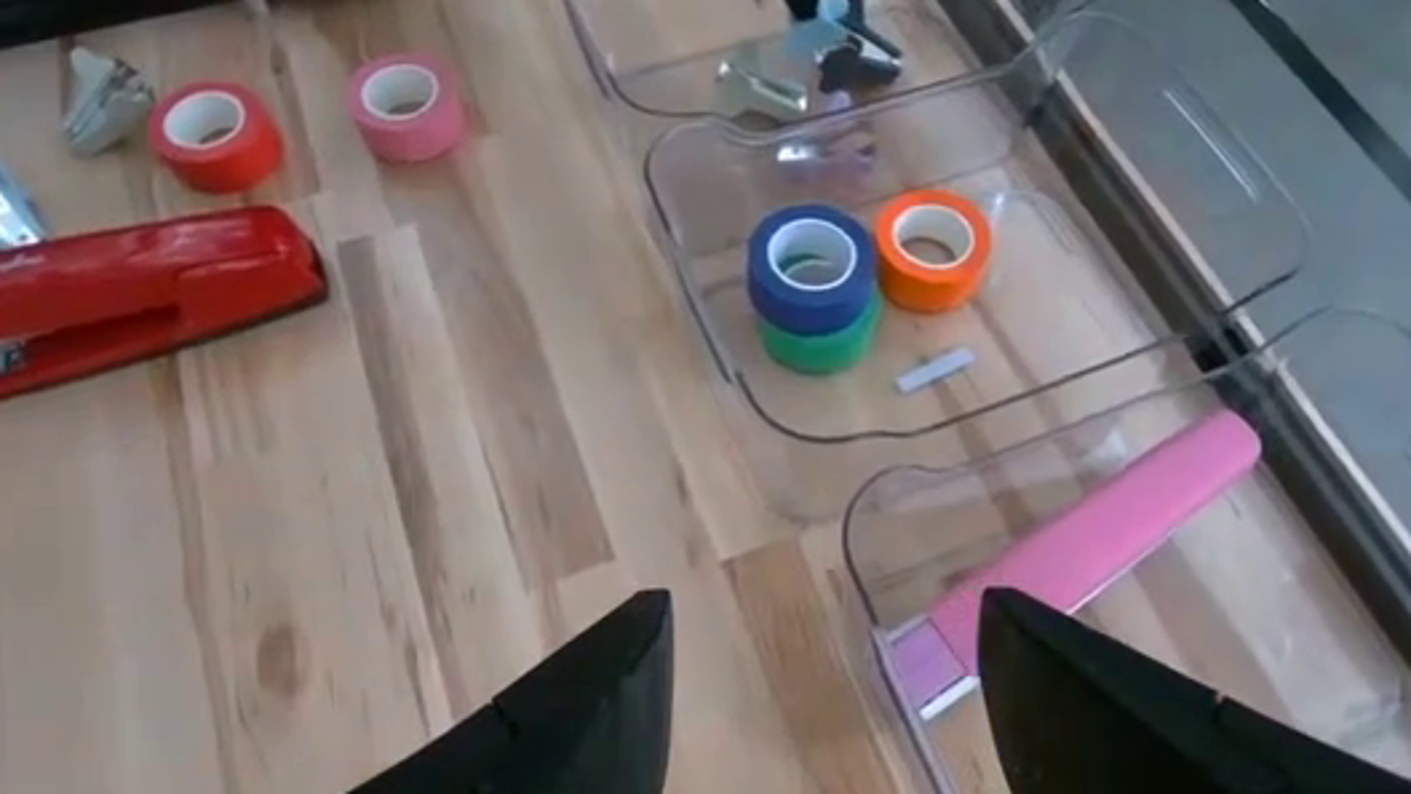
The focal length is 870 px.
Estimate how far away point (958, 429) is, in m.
0.438
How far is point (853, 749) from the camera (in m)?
0.371
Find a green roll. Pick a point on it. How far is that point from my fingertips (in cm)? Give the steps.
Where the fingertips would meet: at (836, 623), depth ≈ 10.9 cm
Green roll: at (827, 354), depth ≈ 43.6 cm
Ahead = object depth − fingertip depth = 43.6 − 10.9 = 32.7 cm
Right of the fingertips ≈ 2.7 cm
Down from the fingertips ≈ -7.9 cm
Distance = √(ahead² + right² + down²) = √(32.7² + 2.7² + (-7.9)²) = 33.7 cm
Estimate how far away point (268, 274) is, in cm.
43.0
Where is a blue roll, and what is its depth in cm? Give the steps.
Pixel: (808, 241)
Opposite edges: (812, 207), (812, 335)
Size in pixels = 335 − 207 = 128 px
True size ≈ 6.4 cm
Depth = focal length × true size / size in pixels = 870 × 6.4 / 128 = 43.5 cm
